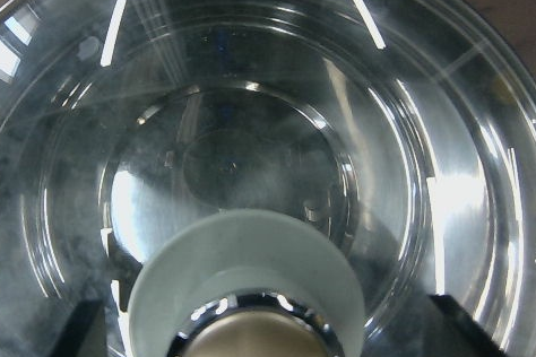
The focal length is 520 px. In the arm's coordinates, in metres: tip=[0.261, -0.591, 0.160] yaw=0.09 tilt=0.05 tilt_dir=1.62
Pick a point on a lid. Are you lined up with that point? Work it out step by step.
Lid: pixel (148, 71)
Going straight down, the gripper lands at: (260, 309)
Error right in the picture ≈ -0.043 m
Error up in the picture ≈ 0.076 m
Picture right, in the arm's axes = (cos(yaw), sin(yaw)) = (cos(0.09), sin(0.09)) = (0.996, 0.090)
Picture up, in the arm's axes = (-sin(yaw), cos(yaw)) = (-0.090, 0.996)
Move = error right · picture right + error up · picture up = -0.043 · (0.996, 0.090) + 0.076 · (-0.090, 0.996) = (-0.050, 0.072) m
New position = tip + move = (0.261, -0.591) + (-0.050, 0.072) = (0.211, -0.519) m
Length of the move = √((-0.050)² + 0.072²) = 0.088 m
Lined up (within 0.02 m)? 0.088 ≥ 0.02, so no
